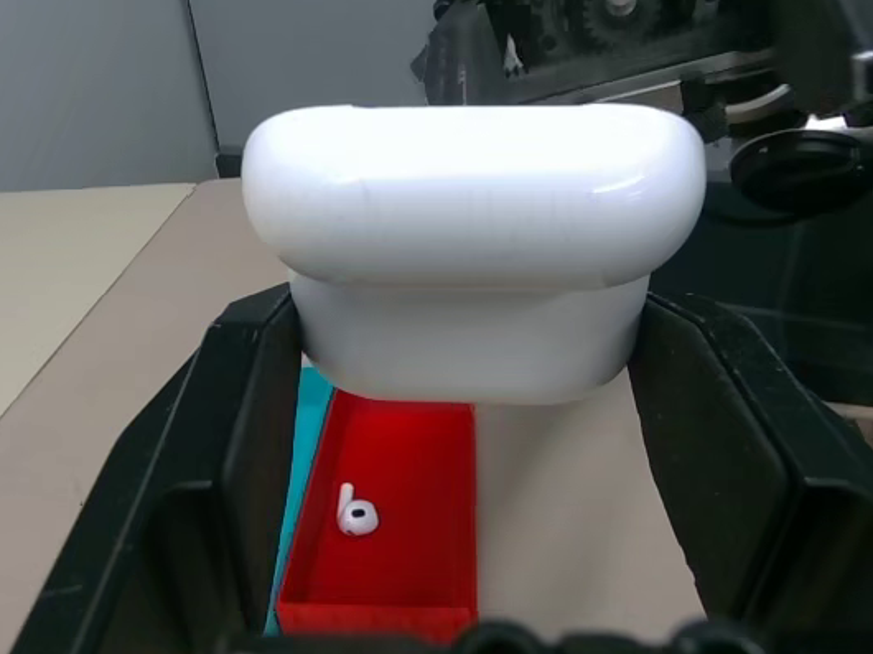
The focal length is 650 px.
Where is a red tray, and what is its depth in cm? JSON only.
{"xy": [371, 450], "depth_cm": 33.6}
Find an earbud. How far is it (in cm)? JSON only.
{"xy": [356, 514], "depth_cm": 29.2}
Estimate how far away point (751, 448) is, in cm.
6.3
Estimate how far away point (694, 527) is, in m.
0.075
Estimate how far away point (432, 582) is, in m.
0.268
